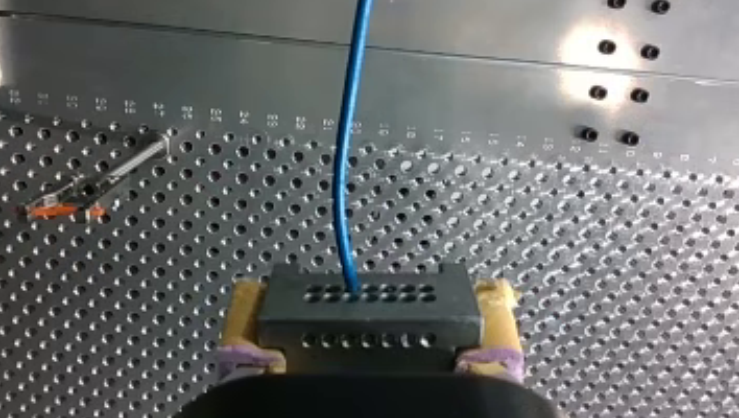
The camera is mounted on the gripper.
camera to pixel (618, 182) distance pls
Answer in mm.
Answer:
467
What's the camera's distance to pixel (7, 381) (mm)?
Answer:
506
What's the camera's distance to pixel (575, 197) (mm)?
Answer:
469
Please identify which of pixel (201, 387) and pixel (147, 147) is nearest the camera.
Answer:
pixel (147, 147)
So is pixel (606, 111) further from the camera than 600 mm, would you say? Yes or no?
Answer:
no
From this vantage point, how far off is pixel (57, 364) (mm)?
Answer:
501
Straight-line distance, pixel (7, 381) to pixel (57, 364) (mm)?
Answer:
45
